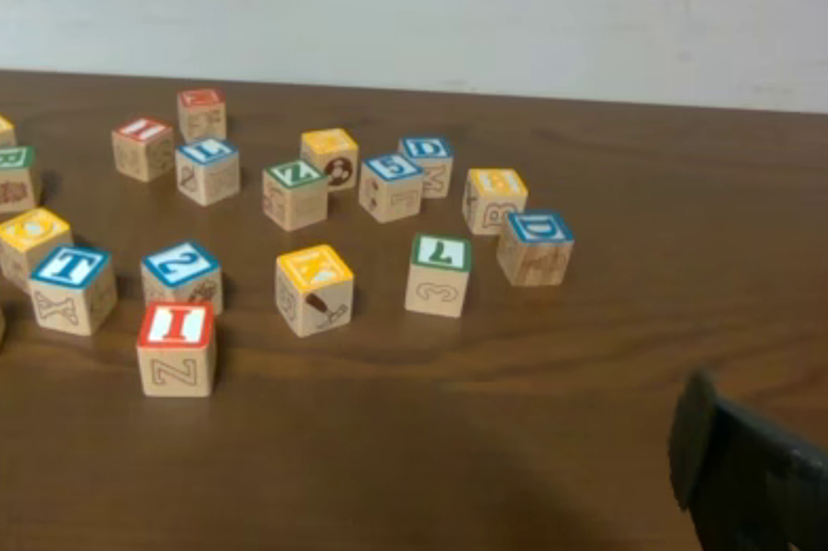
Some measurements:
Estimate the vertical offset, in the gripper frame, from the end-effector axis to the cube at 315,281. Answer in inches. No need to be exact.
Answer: Move the gripper 4 in down.
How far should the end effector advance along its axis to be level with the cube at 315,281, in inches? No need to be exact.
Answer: 8 in more.
